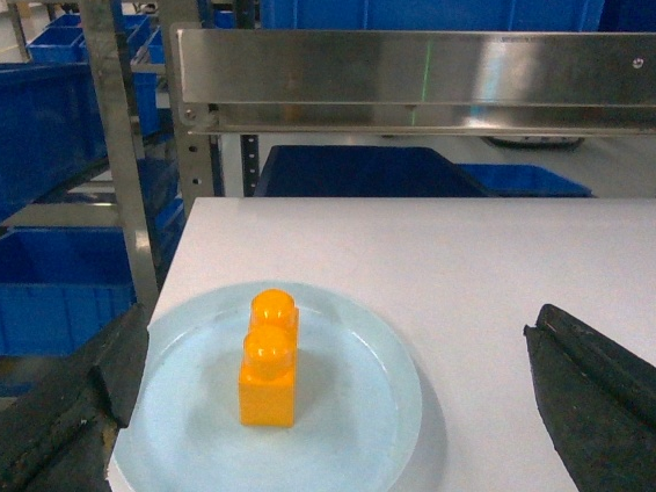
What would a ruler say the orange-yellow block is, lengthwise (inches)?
3.1 in
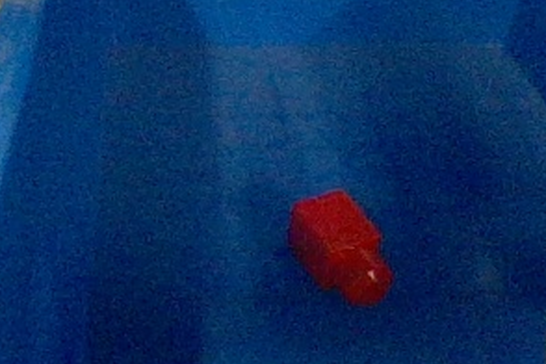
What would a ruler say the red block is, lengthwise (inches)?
2.5 in
